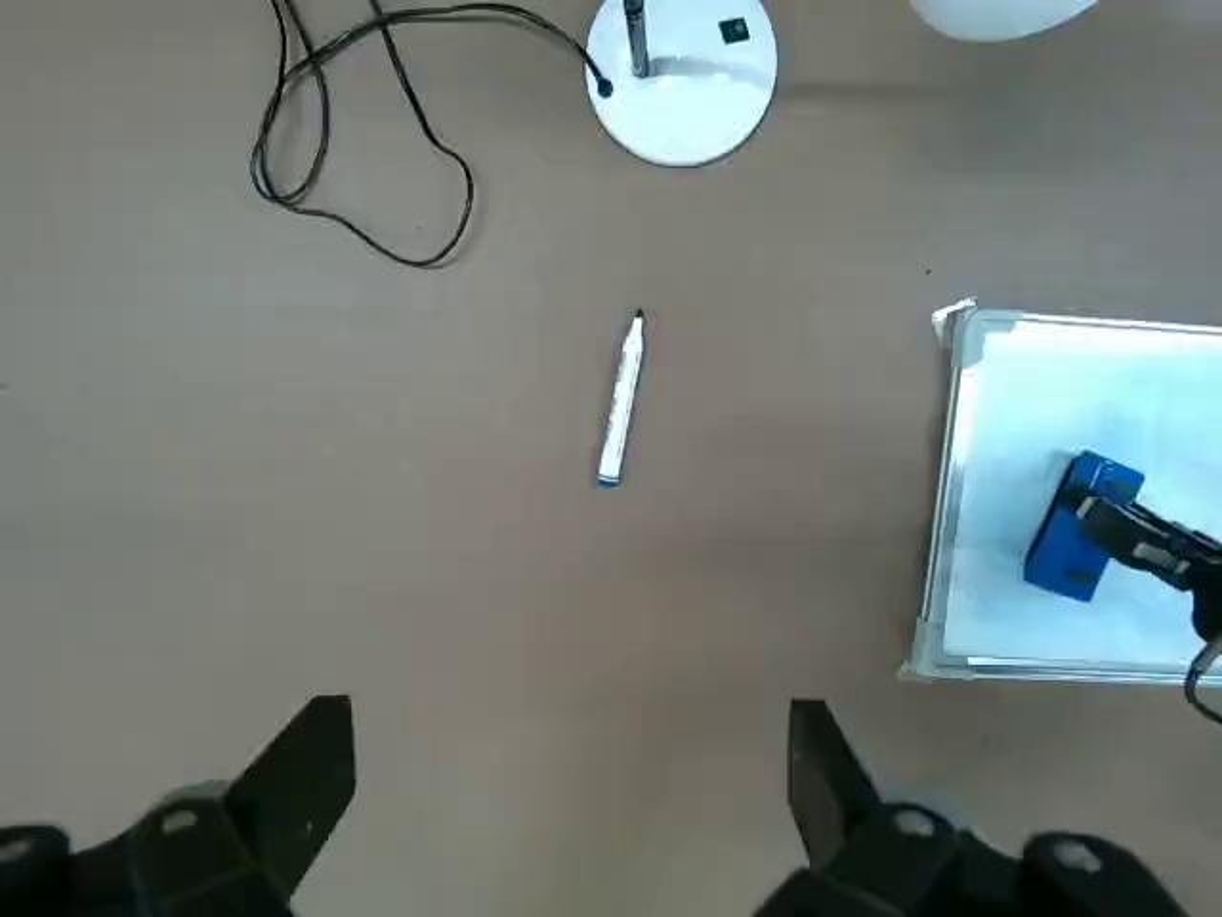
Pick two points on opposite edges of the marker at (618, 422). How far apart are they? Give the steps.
True span: about 13.5 cm
Endpoints: (606, 486), (639, 312)
Span in pixels = sqrt((639 - 606)^2 + (486 - 312)^2) = 177 px
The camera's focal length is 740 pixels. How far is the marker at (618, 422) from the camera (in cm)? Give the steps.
Distance = focal length * true span / span in pixels = 740 * 13.5 / 177 = 56.4 cm
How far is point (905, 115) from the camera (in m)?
0.548
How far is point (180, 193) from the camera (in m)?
0.547
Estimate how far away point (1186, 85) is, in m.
0.547
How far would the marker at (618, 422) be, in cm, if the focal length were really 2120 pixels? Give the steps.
Distance = focal length * true span / span in pixels = 2120 * 13.5 / 177 = 161.7 cm
